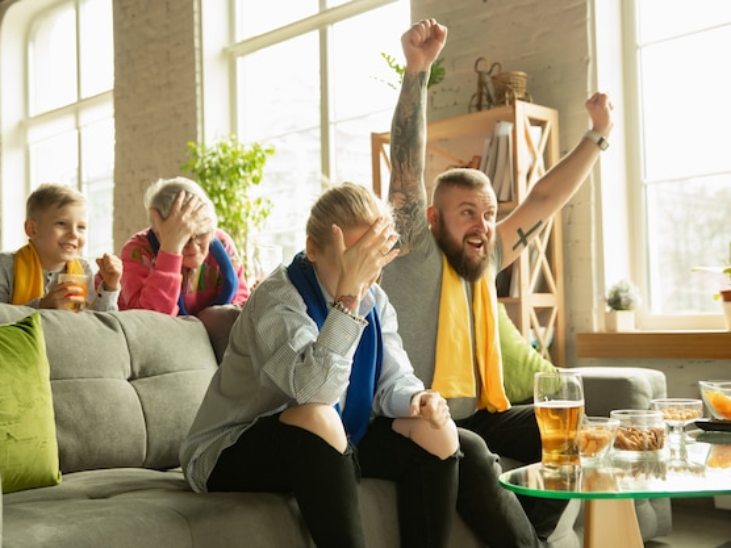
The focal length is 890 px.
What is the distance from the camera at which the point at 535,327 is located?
3801mm

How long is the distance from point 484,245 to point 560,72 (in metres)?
1.78

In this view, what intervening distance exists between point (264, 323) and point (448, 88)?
2.95 m

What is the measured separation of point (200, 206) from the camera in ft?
9.56

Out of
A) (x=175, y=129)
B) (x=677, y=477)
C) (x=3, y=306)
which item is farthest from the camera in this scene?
(x=175, y=129)

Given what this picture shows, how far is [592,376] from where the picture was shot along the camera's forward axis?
2.72m

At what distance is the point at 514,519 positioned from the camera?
2.05m

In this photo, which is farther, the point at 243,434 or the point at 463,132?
the point at 463,132

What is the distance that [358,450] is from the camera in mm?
2000

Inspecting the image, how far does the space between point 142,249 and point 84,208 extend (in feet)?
0.76

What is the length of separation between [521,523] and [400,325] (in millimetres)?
681

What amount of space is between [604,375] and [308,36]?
3.66m

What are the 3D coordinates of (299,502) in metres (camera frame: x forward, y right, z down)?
(1.72, -0.13, 0.44)

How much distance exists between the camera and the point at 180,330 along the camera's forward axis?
8.24ft

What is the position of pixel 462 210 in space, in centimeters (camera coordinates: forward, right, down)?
(261, 28, -18)

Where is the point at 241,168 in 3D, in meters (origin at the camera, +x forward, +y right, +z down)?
(5.37, -0.75, -0.63)

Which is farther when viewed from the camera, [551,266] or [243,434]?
[551,266]

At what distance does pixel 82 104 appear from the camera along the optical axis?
744 centimetres

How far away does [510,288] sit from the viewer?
3.81 meters

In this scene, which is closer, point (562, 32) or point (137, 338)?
point (137, 338)

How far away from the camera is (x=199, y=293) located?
2983 mm

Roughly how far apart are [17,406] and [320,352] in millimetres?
659

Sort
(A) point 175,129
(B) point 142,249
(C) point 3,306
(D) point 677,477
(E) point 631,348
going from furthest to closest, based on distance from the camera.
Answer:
(A) point 175,129, (E) point 631,348, (B) point 142,249, (C) point 3,306, (D) point 677,477
